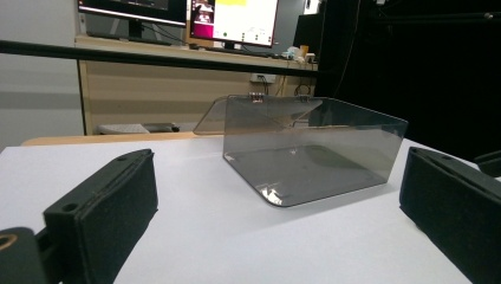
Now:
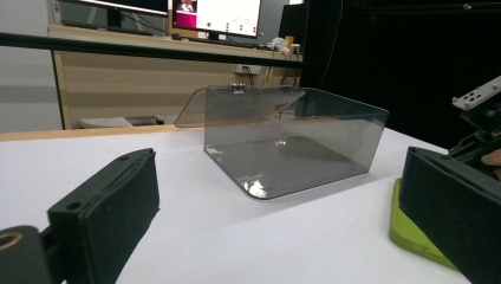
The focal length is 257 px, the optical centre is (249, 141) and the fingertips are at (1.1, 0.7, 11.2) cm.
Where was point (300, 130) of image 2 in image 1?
[318, 139]
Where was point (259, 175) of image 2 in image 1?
[277, 183]
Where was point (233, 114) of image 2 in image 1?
[253, 122]
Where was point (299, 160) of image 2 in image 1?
[317, 169]
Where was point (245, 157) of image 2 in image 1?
[263, 165]
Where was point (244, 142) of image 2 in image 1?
[262, 150]
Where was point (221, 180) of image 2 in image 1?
[240, 187]
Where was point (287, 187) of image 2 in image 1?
[306, 195]
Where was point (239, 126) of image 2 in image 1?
[259, 134]
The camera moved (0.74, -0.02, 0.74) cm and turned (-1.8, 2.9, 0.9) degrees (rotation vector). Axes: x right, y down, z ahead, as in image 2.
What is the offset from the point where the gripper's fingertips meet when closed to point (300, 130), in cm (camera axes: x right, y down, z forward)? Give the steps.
Match in image 1: (318, 139)
Lens distortion: small
Corrected for the turn = (318, 139) rotated by (1.8, -2.9, -0.9) degrees = (304, 130)
Shift in x = 304 - 300 = 4 px, too small to triangulate
Depth ≈ 27.9 cm
Right of the camera = (x - centre x) × depth / focal length = (300 - 249) × 27.9 / 257 = 5.5 cm
Down from the camera = (y - centre y) × depth / focal length = (130 - 141) × 27.9 / 257 = -1.2 cm
From the fingertips = (right, down, depth) - fingertips = (5.5, -1.2, 27.9) - (1.1, 0.7, 11.2) = (4.4, -1.9, 16.7) cm
Between the fingers? no
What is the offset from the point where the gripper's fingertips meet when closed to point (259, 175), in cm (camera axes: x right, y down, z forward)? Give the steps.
Match in image 1: (277, 183)
Lens distortion: small
Corrected for the turn = (277, 183) rotated by (1.8, -2.9, -0.9) degrees = (264, 174)
Shift in x = 264 - 259 = 5 px, too small to triangulate
Depth ≈ 28.3 cm
Right of the camera = (x - centre x) × depth / focal length = (259 - 249) × 28.3 / 257 = 1.1 cm
Down from the camera = (y - centre y) × depth / focal length = (175 - 141) × 28.3 / 257 = 3.7 cm
From the fingertips = (right, down, depth) - fingertips = (1.1, 3.7, 28.3) - (1.1, 0.7, 11.2) = (0.0, 3.0, 17.1) cm
Between the fingers? no
